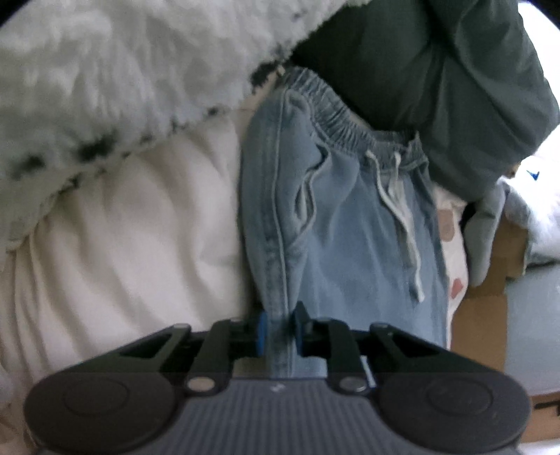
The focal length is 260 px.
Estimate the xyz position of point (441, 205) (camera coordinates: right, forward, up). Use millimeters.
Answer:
(349, 464, 68)

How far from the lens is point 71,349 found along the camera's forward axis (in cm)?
8.3

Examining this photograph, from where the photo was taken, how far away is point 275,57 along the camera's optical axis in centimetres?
8.3

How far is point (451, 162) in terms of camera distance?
40.1 cm

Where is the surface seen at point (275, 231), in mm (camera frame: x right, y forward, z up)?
(0, 146, 4)

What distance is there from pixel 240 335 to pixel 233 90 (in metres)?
0.092

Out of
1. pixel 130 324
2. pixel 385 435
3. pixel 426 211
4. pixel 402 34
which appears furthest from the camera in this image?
pixel 426 211

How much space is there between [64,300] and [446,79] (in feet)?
1.511

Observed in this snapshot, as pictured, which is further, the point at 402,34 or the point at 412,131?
the point at 412,131

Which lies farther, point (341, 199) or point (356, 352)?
point (341, 199)

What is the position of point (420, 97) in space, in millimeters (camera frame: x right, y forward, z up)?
(210, 291, 204)

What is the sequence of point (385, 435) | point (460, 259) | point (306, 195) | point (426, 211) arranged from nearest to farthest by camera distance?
point (385, 435) → point (306, 195) → point (426, 211) → point (460, 259)

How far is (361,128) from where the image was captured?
0.252 meters

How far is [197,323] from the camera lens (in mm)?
129

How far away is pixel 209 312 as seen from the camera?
13.6 cm

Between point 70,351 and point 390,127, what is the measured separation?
44.8cm

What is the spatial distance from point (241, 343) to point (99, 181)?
0.334ft

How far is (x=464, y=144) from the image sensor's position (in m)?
0.355

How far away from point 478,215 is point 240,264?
669 mm

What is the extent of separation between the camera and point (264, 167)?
158 mm

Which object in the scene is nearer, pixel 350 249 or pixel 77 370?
pixel 77 370

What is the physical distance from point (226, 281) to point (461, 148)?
470 mm

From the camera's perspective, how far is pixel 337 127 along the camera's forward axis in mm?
228
